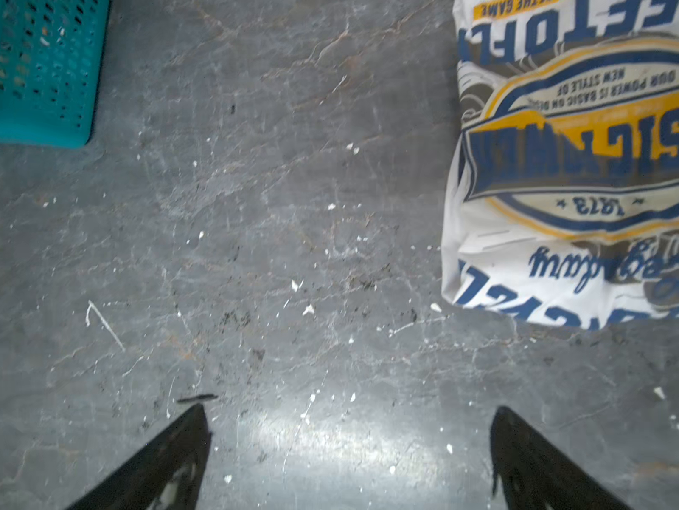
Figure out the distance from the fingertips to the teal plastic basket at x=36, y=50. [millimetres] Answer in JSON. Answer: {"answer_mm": 393}
